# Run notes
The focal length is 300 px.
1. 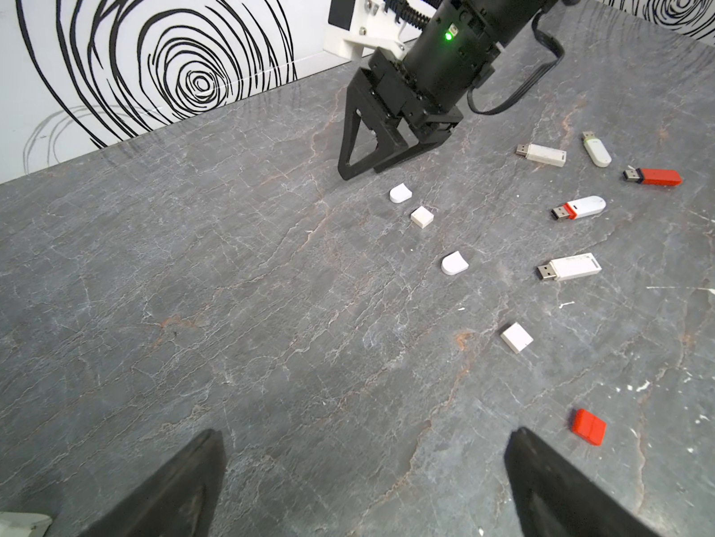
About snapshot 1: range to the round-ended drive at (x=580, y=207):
0.304 m.
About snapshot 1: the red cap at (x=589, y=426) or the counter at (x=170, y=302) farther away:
The counter.
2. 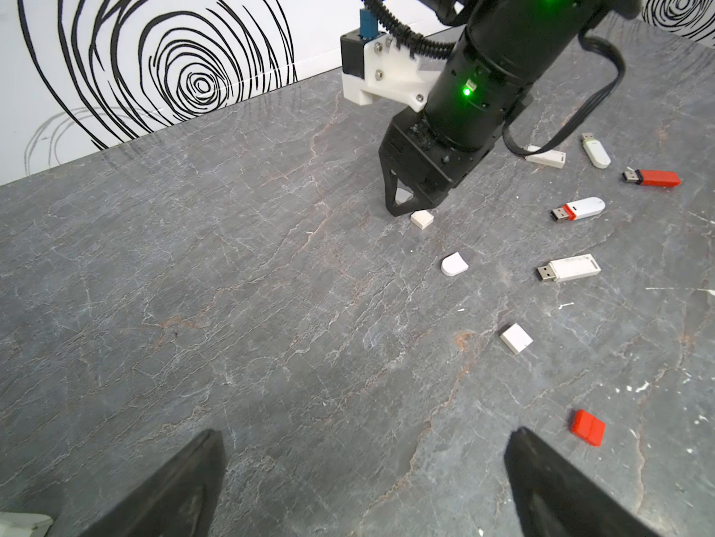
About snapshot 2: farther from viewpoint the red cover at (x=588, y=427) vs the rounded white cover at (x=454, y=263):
The rounded white cover.
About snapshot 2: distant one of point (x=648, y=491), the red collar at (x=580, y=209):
The red collar at (x=580, y=209).
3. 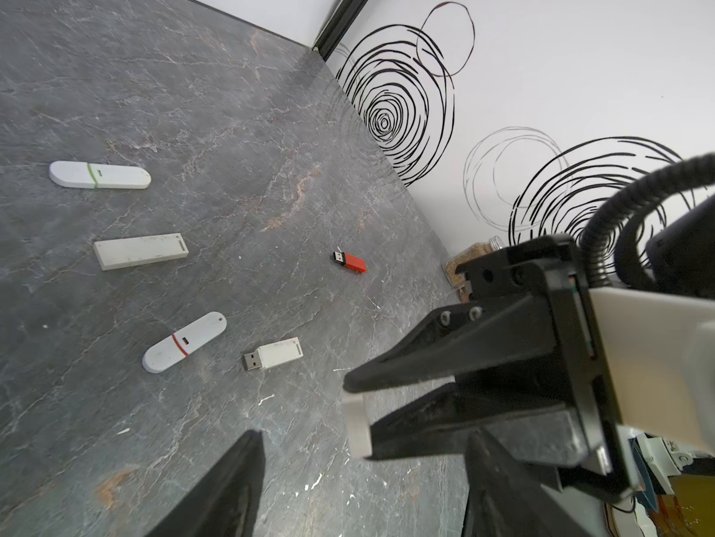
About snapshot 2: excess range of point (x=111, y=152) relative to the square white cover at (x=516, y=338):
0.161 m.
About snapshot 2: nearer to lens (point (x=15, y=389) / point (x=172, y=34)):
Point (x=15, y=389).
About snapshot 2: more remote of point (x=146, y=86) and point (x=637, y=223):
Point (x=146, y=86).
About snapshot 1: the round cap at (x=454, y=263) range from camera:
0.279 m.
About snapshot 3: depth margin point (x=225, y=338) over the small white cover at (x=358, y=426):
0.140 m.
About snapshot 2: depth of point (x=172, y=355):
0.256 m.
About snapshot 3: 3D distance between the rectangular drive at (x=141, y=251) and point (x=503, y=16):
0.688 m.
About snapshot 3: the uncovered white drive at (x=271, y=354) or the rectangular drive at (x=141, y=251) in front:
The rectangular drive.
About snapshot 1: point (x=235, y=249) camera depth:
0.308 m.
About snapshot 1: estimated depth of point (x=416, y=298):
0.270 m.
